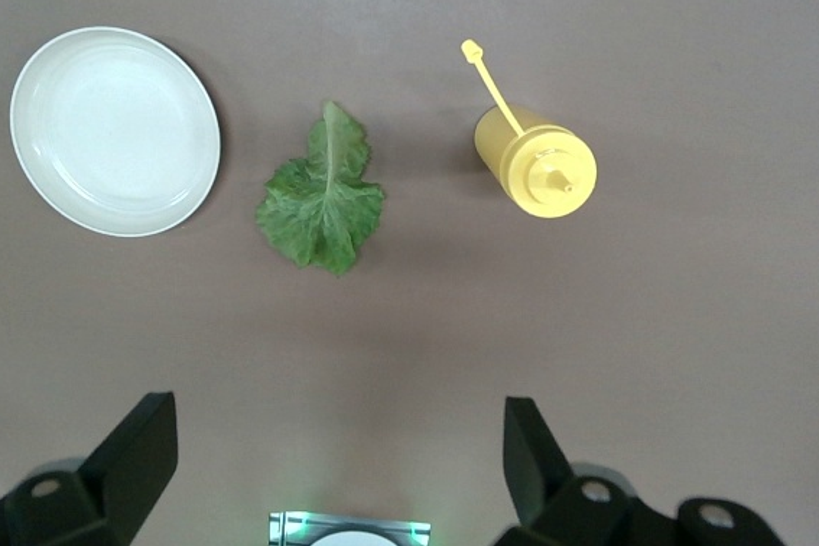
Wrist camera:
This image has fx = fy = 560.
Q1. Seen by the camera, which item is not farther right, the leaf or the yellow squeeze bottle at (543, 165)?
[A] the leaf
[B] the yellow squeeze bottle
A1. A

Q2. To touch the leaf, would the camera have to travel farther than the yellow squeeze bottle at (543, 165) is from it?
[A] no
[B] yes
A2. B

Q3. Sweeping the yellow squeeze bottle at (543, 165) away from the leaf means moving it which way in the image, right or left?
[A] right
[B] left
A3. A

